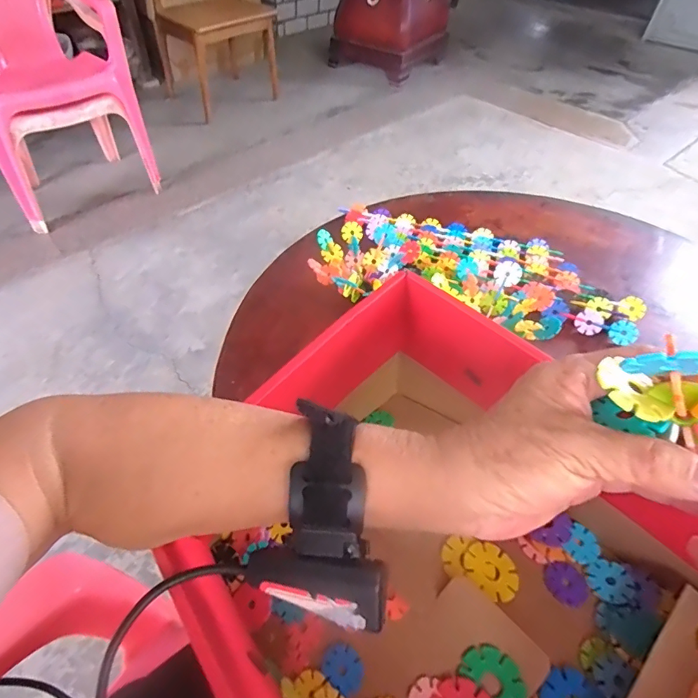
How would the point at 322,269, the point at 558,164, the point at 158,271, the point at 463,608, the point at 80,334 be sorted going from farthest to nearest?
the point at 558,164 → the point at 158,271 → the point at 80,334 → the point at 322,269 → the point at 463,608

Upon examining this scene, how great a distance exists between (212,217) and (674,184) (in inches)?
66.40

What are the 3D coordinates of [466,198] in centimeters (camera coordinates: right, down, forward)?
(20.4, -27.0, 79.5)

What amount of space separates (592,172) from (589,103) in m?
0.60

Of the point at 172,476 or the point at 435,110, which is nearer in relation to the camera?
the point at 172,476

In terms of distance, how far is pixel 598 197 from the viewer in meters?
1.67

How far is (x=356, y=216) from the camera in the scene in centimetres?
71.8

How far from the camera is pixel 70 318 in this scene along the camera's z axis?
1.21 meters

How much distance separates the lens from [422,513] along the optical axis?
218mm

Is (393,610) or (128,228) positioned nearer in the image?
(393,610)

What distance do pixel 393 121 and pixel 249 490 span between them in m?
2.15

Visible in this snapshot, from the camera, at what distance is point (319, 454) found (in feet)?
0.72

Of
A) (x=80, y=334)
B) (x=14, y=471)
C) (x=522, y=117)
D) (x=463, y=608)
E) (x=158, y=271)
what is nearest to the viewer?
(x=14, y=471)

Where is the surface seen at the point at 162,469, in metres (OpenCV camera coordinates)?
(-0.093, 0.059, 0.217)

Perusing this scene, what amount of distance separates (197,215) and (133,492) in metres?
1.49

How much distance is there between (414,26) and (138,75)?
1.37 metres

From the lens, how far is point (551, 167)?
1.79m

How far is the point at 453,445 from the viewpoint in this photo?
22.0 cm

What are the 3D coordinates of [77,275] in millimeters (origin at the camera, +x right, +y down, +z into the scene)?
(-837, -226, 1276)

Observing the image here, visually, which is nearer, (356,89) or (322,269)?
(322,269)

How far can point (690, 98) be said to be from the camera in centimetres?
209.6

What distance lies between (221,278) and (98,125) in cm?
87.8

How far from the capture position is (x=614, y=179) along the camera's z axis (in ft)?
5.67
